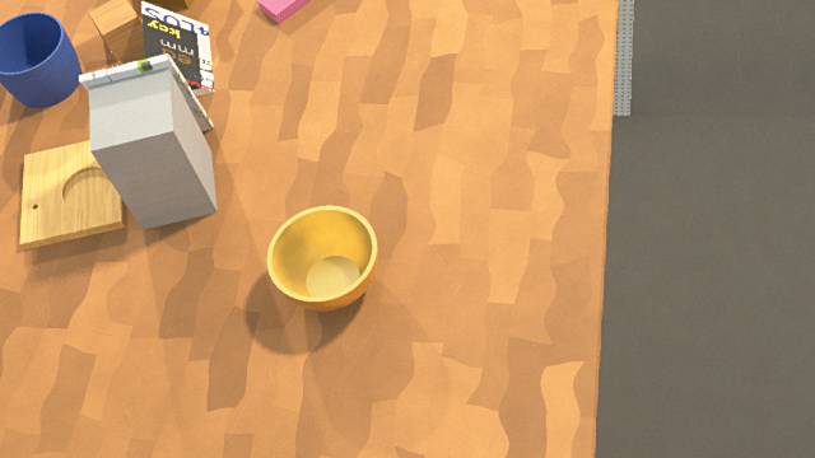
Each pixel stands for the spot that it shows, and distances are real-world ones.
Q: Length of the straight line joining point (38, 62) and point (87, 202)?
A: 19 centimeters.
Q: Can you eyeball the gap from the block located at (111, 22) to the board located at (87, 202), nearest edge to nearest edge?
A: 10 centimeters.
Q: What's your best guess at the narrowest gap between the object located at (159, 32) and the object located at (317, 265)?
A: 20 centimeters.
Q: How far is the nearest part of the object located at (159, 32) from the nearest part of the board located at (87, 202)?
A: 5 centimeters.
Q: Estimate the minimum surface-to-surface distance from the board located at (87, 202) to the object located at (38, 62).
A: 6 centimeters.
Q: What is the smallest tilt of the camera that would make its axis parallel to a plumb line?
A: 34 degrees.
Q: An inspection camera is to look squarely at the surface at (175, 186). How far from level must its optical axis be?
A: 0 degrees.
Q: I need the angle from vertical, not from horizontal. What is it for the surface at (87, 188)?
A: 90 degrees.
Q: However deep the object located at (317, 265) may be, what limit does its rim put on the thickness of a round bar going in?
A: 8 centimeters.
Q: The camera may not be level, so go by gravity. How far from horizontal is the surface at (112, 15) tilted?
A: 0 degrees.
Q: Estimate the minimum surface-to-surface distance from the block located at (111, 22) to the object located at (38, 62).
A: 3 centimeters.
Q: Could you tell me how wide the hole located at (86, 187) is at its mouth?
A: 4 centimeters.
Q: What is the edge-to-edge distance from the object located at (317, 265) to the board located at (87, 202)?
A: 15 centimeters.
